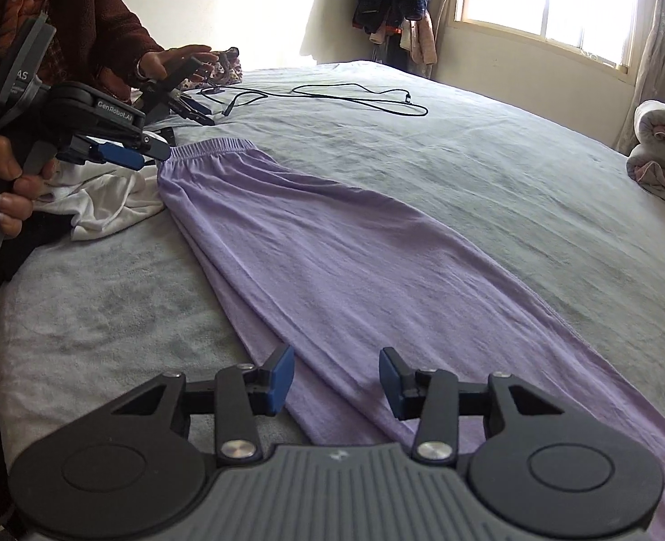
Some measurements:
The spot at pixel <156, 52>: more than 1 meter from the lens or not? No.
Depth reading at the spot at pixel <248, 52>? 1.730 meters.
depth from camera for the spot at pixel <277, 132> 0.501 meters.
